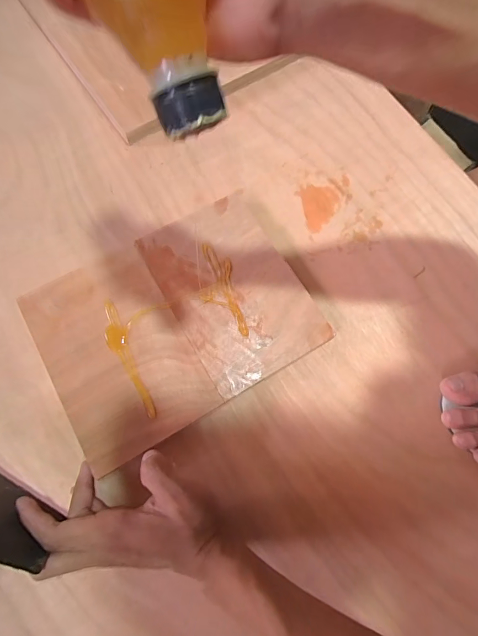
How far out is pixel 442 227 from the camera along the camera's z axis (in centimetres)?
45.0

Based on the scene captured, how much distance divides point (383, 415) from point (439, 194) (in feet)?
0.98

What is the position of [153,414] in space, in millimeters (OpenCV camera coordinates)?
(-85, 96, 353)

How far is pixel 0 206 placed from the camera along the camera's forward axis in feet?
1.48

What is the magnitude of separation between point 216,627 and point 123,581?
0.312 feet

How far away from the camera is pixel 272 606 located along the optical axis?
251 mm

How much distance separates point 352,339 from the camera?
0.40 meters

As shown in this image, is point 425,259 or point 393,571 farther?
point 425,259

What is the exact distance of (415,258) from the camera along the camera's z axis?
436 mm

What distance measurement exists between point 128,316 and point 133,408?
0.10 meters

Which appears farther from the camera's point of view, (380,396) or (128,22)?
(380,396)

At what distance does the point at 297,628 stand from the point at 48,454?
0.28 metres

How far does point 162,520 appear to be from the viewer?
0.898ft

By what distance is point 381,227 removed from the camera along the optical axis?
448mm

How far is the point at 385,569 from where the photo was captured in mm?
337

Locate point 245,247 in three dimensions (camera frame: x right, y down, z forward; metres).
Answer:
(0.007, -0.083, 0.414)

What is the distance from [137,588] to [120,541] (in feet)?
0.32

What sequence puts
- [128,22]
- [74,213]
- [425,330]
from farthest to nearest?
[74,213]
[425,330]
[128,22]

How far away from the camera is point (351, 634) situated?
0.797 feet

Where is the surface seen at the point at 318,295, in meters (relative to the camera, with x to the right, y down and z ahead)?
(0.094, -0.027, 0.419)

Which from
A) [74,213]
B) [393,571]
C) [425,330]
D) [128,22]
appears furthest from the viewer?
[74,213]

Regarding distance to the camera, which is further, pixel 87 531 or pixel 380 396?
pixel 380 396

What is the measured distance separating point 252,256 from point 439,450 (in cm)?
29.0
